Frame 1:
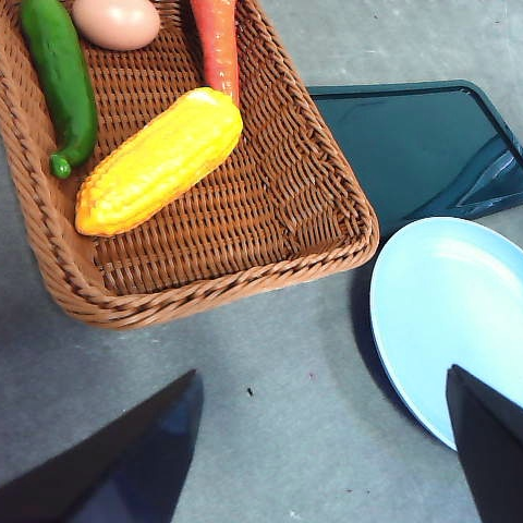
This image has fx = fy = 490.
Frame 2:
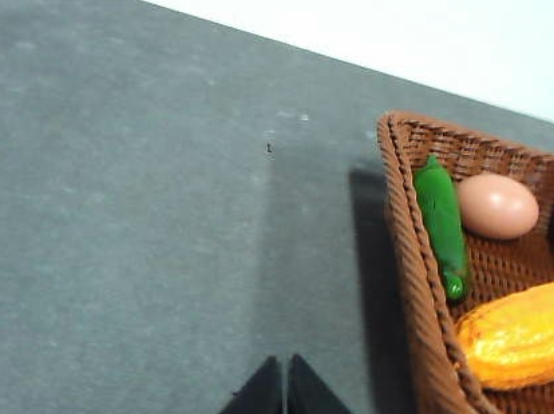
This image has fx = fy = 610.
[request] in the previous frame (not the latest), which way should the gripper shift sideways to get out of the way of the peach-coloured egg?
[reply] Right
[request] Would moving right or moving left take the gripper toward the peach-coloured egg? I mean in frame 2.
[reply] Right
